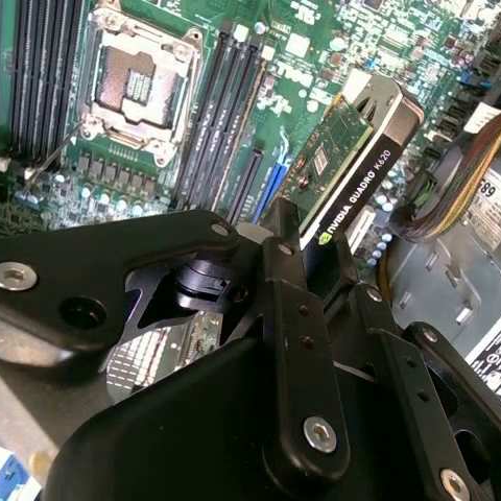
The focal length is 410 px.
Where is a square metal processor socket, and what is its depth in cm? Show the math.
Location: (140, 72)
Edges: (121, 142), (148, 25)
Span in pixels = √((148 − 121)² + (142 − 25)²) = 120 px
Real span ≈ 8.4 cm
Depth = focal length × real span / span in pixels = 410 × 8.4 / 120 = 28.7 cm
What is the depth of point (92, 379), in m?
0.066
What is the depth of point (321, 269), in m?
0.138
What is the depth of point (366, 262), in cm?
36.6
